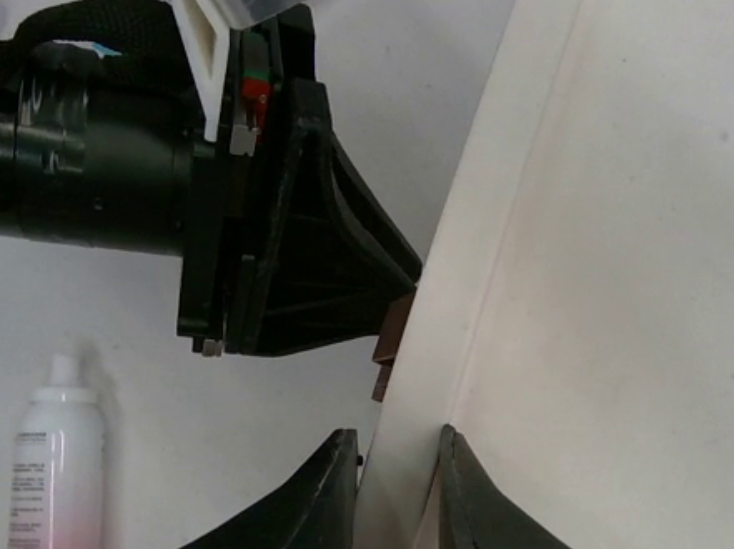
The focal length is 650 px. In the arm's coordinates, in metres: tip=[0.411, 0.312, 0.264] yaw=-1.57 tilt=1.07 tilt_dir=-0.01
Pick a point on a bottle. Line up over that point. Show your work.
Bottle: at (57, 469)
Where the gripper would land: (399, 445)
Error right in the picture ≈ -0.183 m
Error up in the picture ≈ -0.001 m
Picture right, in the arm's axes = (cos(yaw), sin(yaw)) = (cos(-1.57), sin(-1.57)) = (0.001, -1.000)
Picture up, in the arm's axes = (-sin(yaw), cos(yaw)) = (1.000, 0.001)
Move = error right × picture right + error up × picture up = -0.183 × (0.001, -1.000) + (-0.001) × (1.000, 0.001) = (-0.001, 0.183) m
New position = tip + move = (0.411, 0.312) + (-0.001, 0.183) = (0.410, 0.495) m
Distance to move = √((-0.001)² + 0.183²) = 0.183 m
Lined up to begin with (within 0.02 m)? 0.183 ≥ 0.02, so no
